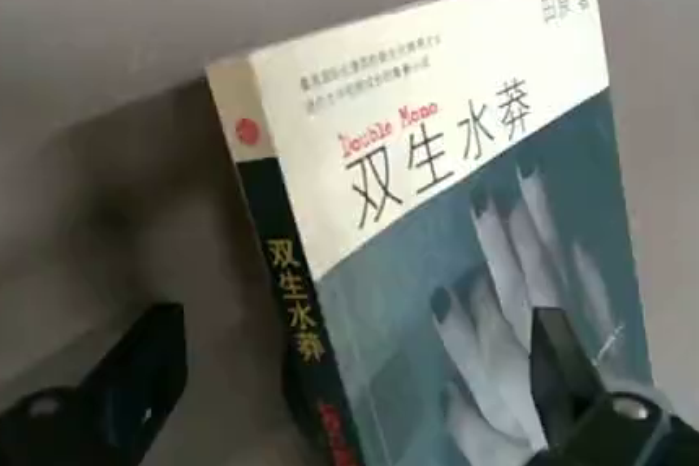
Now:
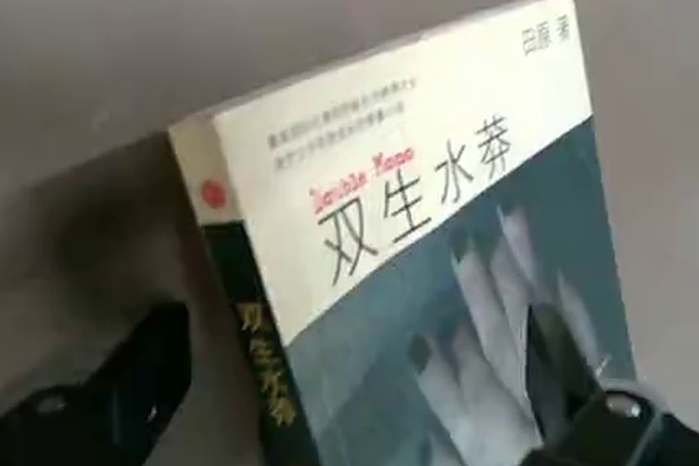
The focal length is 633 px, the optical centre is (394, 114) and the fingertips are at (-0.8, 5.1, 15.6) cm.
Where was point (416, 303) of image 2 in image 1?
[439, 255]
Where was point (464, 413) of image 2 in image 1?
[482, 366]
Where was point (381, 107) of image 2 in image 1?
[406, 61]
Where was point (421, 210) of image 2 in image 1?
[444, 164]
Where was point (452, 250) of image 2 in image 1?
[473, 206]
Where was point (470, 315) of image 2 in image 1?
[489, 269]
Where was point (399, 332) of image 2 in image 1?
[421, 281]
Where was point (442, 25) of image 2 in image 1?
out of view
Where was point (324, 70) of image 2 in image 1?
[353, 21]
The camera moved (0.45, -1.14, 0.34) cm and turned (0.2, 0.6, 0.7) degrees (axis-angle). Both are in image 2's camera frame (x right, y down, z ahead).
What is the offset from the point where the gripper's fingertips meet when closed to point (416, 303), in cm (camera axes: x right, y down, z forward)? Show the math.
Match in image 1: (439, 255)
Lens distortion: small
With the camera's turn undone = (439, 255) rotated by (-0.2, -0.6, -0.7) degrees = (434, 257)
Parallax in y = 257 - 303 = -46 px
Pixels from centre = 257 - 114 = 143 px
Depth = (focal length * move down - pixels from centre * move ahead) / parallax = (633 * (-1.14) - 143 * 0.34) / (-46) = (-721.62 - 48.62) / (-46) = -770.24 / (-46) = 16.7 cm
Right of the camera = (x - centre x) * depth / focal length = (416 - 394) * 16.7 / 633 = 0.6 cm
Down from the camera = (y - centre y) * depth / focal length = (303 - 114) * 16.7 / 633 = 5.0 cm
Offset = (right, down, depth) - fingertips = (0.6, 5.0, 16.7) - (-0.8, 5.1, 15.6) = (1.4, -0.1, 1.1) cm
Between the fingers? maybe
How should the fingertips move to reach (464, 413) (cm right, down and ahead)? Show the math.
Match in image 1: (482, 366)
Lens distortion: small
With the camera's turn undone = (482, 366) rotated by (-0.2, -0.6, -0.7) degrees = (478, 367)
Parallax in y = 367 - 413 = -46 px
Pixels from centre = 367 - 114 = 253 px
Depth = (focal length * move down - pixels from centre * move ahead) / parallax = (633 * (-1.14) - 253 * 0.34) / (-46) = (-721.62 - 86.02) / (-46) = -807.64 / (-46) = 17.6 cm
Right of the camera = (x - centre x) * depth / focal length = (464 - 394) * 17.6 / 633 = 1.9 cm
Down from the camera = (y - centre y) * depth / focal length = (413 - 114) * 17.6 / 633 = 8.3 cm
Offset = (right, down, depth) - fingertips = (1.9, 8.3, 17.6) - (-0.8, 5.1, 15.6) = (2.7, 3.2, 2.0) cm
Between the fingers? no
